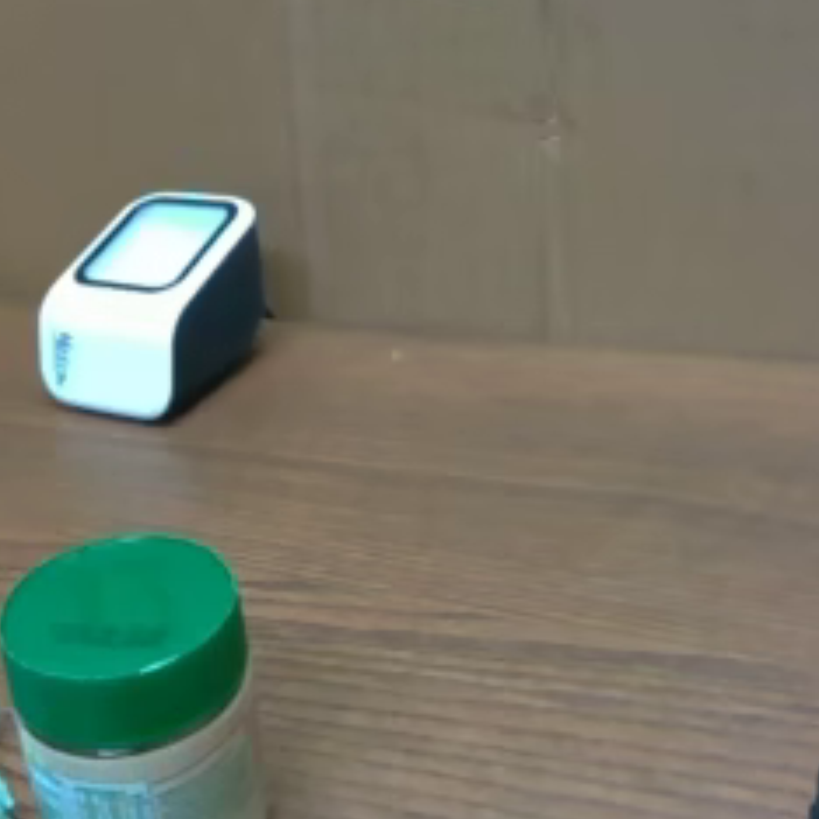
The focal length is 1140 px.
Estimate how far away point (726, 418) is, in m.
0.54
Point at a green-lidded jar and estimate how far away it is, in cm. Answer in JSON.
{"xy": [120, 617], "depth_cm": 30.3}
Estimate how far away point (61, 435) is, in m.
0.60
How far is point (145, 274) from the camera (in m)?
0.60
